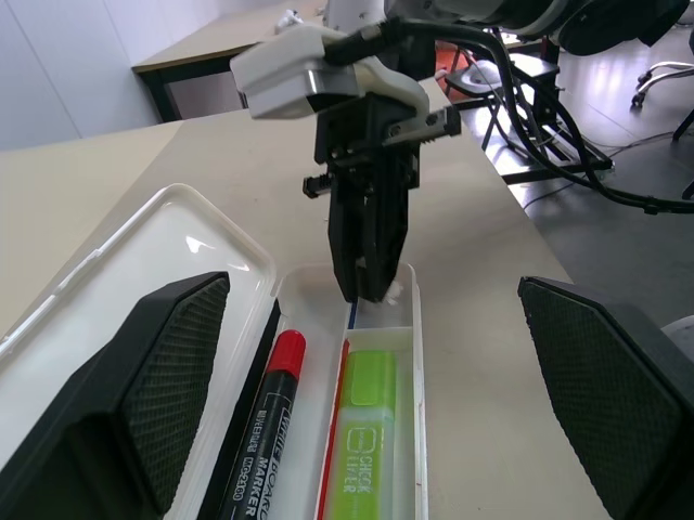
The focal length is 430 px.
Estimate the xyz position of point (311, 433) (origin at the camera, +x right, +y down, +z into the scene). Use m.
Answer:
(-0.016, 0.082, 0.203)

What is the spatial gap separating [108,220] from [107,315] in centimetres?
29.3

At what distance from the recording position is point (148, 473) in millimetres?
63

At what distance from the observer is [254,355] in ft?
0.755

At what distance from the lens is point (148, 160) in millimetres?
561

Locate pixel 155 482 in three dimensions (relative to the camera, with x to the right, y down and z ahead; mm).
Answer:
(-29, 34, 64)

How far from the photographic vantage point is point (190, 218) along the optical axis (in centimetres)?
25.2

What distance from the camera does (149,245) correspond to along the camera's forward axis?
8.67 inches

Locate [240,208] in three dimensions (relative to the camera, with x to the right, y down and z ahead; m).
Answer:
(-0.098, -0.050, 0.400)

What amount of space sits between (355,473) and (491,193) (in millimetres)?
256

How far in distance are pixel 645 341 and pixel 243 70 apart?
0.514ft

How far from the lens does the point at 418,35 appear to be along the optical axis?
0.538 feet

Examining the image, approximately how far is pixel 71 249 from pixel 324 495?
1.173ft

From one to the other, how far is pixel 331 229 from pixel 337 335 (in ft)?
0.203

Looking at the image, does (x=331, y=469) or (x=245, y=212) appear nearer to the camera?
(x=331, y=469)

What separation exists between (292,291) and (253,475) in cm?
12.6

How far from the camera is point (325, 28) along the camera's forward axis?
0.503 feet

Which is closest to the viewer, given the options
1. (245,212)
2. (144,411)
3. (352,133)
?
(144,411)

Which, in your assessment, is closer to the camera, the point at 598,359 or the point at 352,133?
the point at 598,359

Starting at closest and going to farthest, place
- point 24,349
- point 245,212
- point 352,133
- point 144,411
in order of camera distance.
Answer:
point 144,411 < point 24,349 < point 352,133 < point 245,212

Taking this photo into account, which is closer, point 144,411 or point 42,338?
point 144,411

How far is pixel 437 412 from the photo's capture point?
0.202 meters

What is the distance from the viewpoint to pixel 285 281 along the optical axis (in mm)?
279
